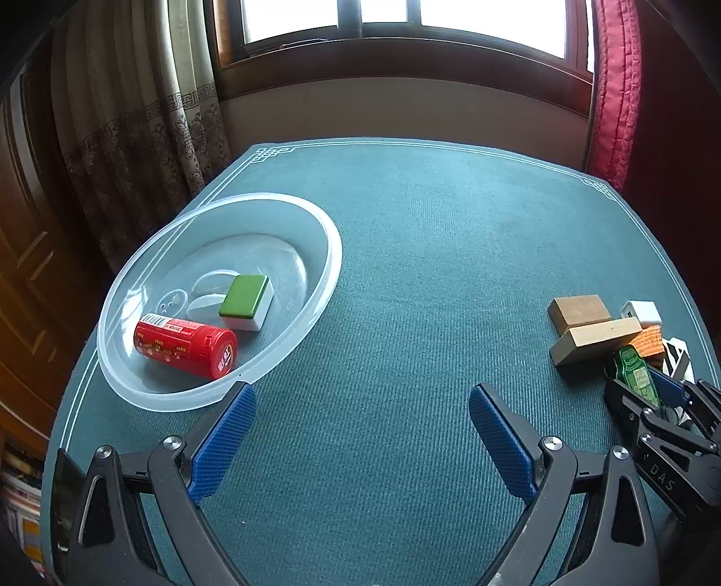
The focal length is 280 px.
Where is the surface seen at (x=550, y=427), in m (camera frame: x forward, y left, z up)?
(0.131, -0.119, -0.077)

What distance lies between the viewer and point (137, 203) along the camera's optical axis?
0.606 meters

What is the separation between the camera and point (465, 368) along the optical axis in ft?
0.539

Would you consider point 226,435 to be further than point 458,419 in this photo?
No

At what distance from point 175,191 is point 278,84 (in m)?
0.431

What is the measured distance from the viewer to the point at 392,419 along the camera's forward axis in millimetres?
147

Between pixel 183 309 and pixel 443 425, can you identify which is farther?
pixel 183 309

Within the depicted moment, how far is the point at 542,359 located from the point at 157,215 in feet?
3.326

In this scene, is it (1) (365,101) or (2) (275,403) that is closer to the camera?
(2) (275,403)

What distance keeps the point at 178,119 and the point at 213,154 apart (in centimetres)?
18.0

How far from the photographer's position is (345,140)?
445mm

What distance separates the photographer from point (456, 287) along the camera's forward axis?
0.679 ft

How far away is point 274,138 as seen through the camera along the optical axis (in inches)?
26.13

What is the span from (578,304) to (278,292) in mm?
244

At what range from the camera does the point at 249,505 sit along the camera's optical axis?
0.114 metres

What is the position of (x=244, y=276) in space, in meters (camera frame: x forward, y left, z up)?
(0.196, 0.087, 0.021)

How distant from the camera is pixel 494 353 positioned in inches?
6.64

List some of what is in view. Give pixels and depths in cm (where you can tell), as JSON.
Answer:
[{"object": "green table", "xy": [405, 252], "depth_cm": 23.5}, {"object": "clear bowl", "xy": [328, 270]}]
